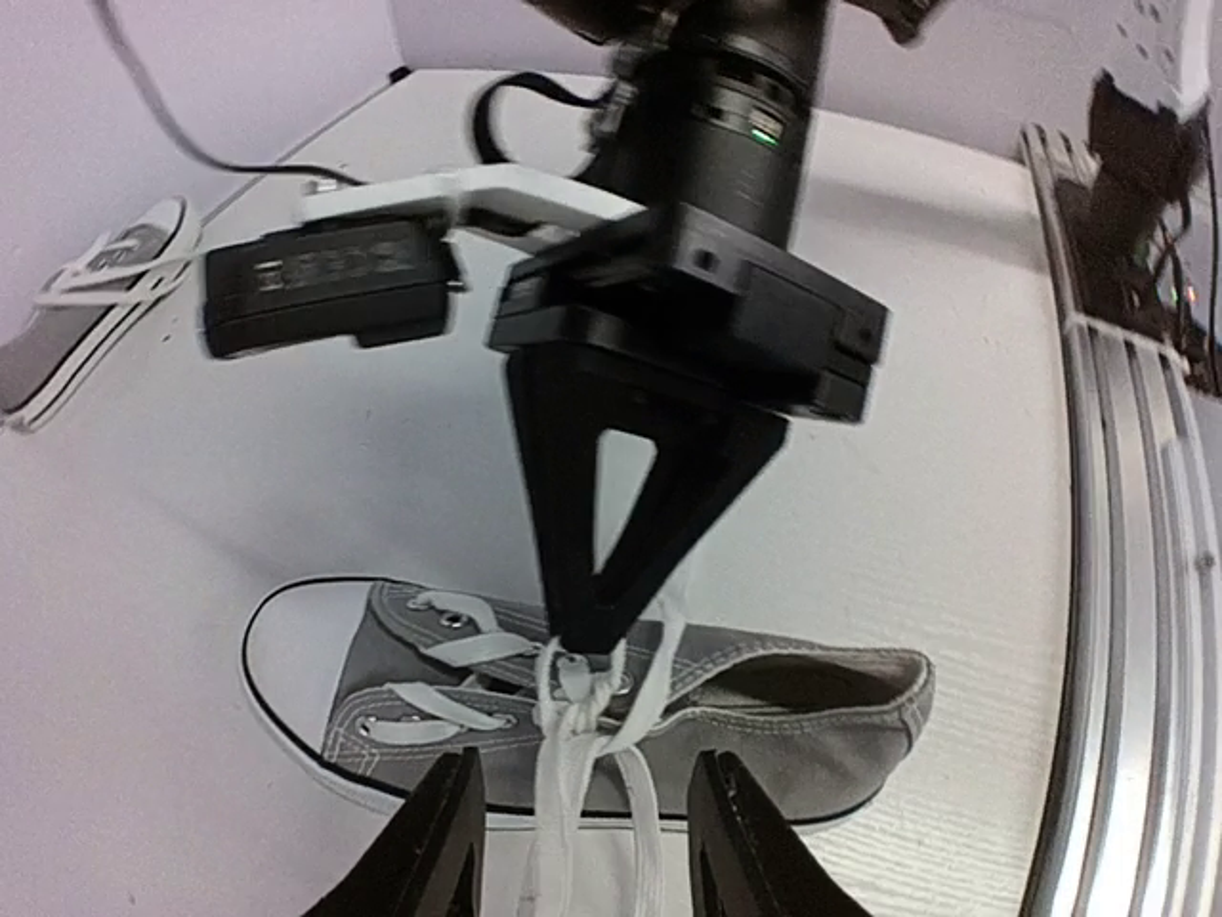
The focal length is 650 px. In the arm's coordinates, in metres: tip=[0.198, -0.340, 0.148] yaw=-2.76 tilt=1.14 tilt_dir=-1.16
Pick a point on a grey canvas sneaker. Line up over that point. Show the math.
Grey canvas sneaker: at (375, 677)
Spot straight below the gripper: (620, 847)
Error right in the picture ≈ -0.082 m
Error up in the picture ≈ 0.051 m
Picture right, in the arm's axes = (cos(yaw), sin(yaw)) = (cos(-2.76), sin(-2.76)) = (-0.928, -0.372)
Picture up, in the arm's axes = (-sin(yaw), cos(yaw)) = (0.372, -0.928)
Move = error right × picture right + error up × picture up = -0.082 × (-0.928, -0.372) + 0.051 × (0.372, -0.928) = (0.095, -0.017) m
Target = tip + move = (0.198, -0.340) + (0.095, -0.017) = (0.293, -0.357) m
Length of the move = √(0.095² + (-0.017)²) = 0.097 m
Lined up before moving (within 0.02 m)? 0.097 ≥ 0.02, so no
